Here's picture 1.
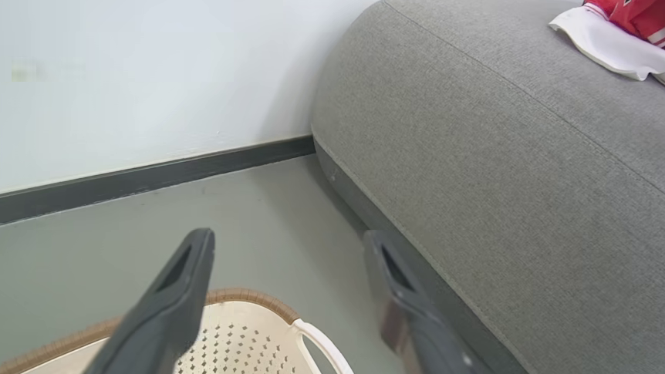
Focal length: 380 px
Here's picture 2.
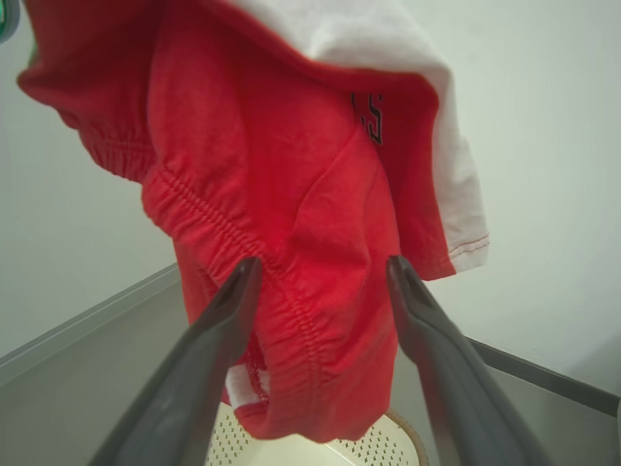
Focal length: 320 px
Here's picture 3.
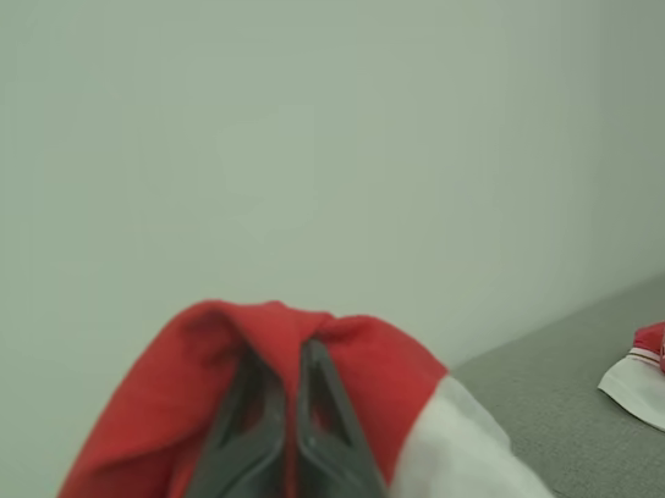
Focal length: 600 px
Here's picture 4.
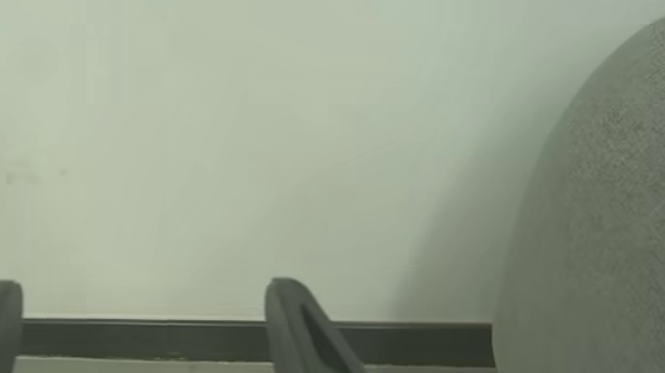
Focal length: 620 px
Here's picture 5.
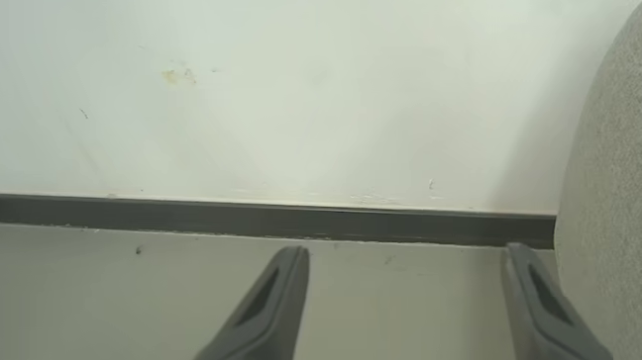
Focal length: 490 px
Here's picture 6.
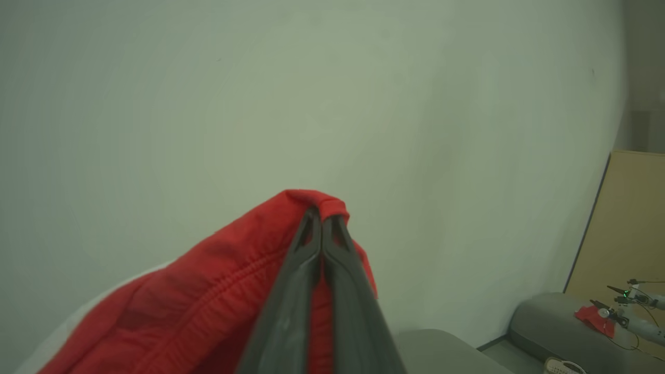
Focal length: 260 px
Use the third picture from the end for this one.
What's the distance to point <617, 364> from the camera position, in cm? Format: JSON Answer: {"value_cm": 27.3}
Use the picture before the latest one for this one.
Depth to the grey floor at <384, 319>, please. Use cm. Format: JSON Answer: {"value_cm": 47.2}
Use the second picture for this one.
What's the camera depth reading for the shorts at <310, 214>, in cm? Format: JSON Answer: {"value_cm": 12.0}
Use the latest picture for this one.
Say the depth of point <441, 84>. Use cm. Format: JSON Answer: {"value_cm": 54.9}
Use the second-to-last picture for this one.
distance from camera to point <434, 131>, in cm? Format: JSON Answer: {"value_cm": 45.5}
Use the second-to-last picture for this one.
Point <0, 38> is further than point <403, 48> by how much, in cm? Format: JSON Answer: {"value_cm": 13.0}
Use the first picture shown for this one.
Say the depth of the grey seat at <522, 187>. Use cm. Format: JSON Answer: {"value_cm": 39.0}
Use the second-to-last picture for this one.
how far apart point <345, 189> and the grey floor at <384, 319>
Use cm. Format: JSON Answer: {"value_cm": 14.5}
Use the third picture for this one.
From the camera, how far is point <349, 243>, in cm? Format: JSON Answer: {"value_cm": 66.6}
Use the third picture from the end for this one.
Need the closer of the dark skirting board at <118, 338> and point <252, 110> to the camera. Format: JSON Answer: {"value": "point <252, 110>"}
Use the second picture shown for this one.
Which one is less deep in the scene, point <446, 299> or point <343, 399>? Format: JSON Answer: {"value": "point <343, 399>"}
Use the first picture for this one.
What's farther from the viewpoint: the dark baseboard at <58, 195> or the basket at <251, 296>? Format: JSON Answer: {"value": "dark baseboard"}
